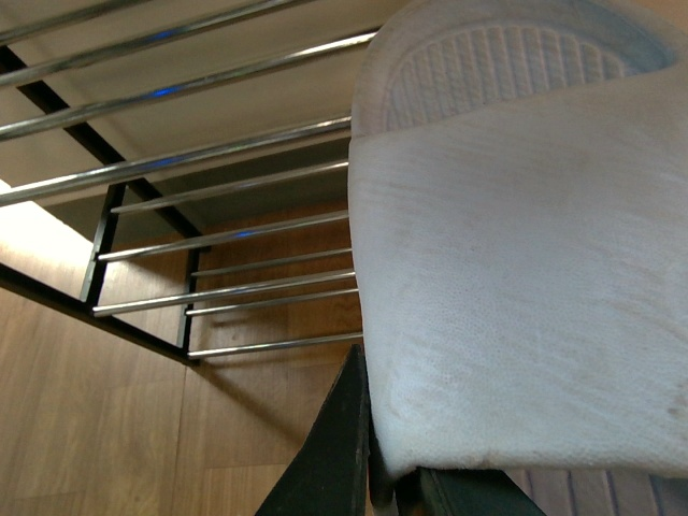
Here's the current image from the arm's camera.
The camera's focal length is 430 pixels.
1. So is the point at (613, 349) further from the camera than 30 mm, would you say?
yep
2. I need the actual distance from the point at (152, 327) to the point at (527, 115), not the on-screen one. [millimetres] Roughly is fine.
572 mm
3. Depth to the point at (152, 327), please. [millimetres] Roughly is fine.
563 mm
